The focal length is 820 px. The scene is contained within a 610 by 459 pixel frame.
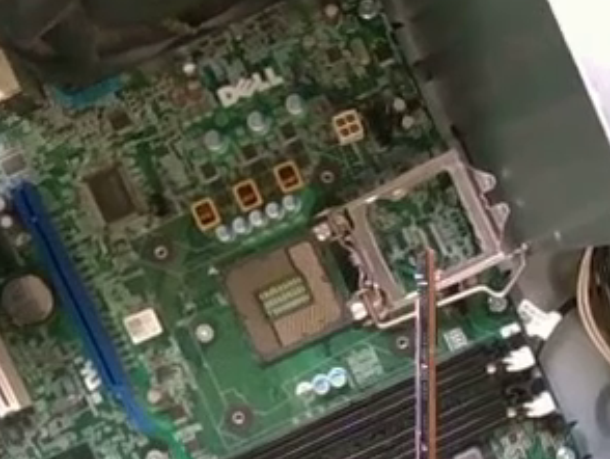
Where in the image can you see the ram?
[428, 437]

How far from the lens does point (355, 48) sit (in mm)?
348

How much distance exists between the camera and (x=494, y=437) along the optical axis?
33.5 cm

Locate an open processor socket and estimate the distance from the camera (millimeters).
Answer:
[289,279], 341 millimeters

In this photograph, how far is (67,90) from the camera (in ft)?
0.95

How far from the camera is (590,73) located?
202 millimetres

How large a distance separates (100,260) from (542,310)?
0.19 m

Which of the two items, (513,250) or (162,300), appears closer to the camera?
(513,250)

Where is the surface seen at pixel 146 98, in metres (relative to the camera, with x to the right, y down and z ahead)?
(-0.064, -0.052, 0.350)

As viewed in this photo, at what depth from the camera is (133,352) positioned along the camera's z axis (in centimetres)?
34.2

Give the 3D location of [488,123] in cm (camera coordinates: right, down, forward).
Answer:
(6.7, -3.8, 30.0)

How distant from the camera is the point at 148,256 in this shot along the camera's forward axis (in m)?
0.34

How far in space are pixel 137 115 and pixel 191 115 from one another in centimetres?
2.2

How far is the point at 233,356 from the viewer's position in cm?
34.1

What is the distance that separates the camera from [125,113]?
349 mm

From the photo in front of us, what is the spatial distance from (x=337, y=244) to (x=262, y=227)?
3.1 centimetres

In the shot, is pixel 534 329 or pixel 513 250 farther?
pixel 534 329

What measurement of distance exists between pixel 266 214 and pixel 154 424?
99mm
